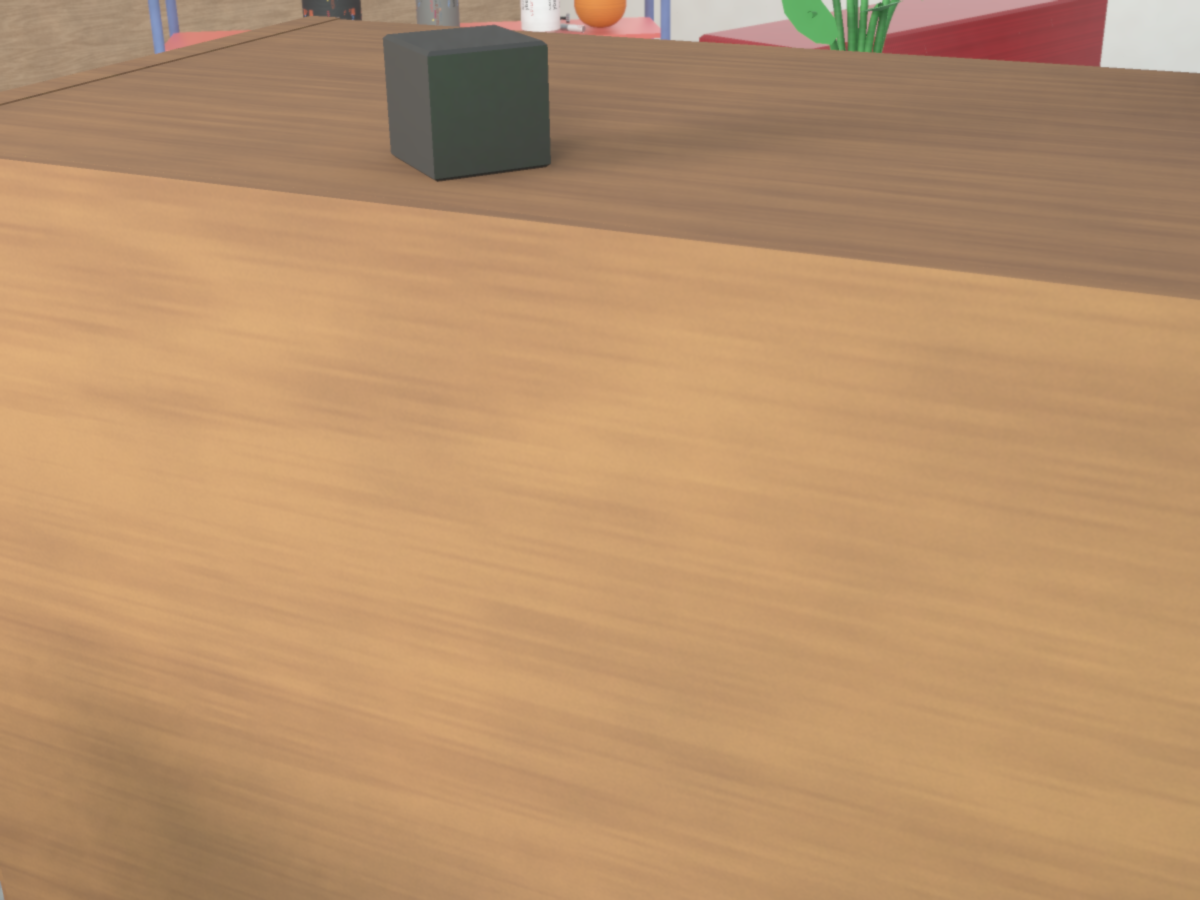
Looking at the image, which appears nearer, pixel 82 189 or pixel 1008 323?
pixel 1008 323

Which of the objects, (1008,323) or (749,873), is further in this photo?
(749,873)

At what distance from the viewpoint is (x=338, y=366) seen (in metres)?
0.321

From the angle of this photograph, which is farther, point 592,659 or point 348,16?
point 348,16

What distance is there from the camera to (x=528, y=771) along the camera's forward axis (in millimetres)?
342

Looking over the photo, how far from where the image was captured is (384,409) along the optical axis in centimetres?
32.0

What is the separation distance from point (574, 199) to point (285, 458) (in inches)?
3.56

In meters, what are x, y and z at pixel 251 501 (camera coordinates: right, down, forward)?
(-0.080, 0.012, 0.347)

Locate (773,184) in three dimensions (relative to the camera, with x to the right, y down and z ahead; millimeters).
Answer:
(35, -54, 310)

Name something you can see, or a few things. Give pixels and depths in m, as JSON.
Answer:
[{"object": "block", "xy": [468, 101], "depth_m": 0.311}]

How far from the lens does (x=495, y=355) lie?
0.993 feet

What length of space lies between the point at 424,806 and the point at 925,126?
0.199 metres

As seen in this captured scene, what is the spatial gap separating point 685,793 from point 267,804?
0.395 feet

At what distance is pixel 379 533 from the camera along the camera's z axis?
0.334 m

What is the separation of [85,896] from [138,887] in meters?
0.024

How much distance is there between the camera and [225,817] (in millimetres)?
395

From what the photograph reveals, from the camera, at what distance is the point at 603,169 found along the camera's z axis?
323mm

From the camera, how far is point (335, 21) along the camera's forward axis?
51.7cm
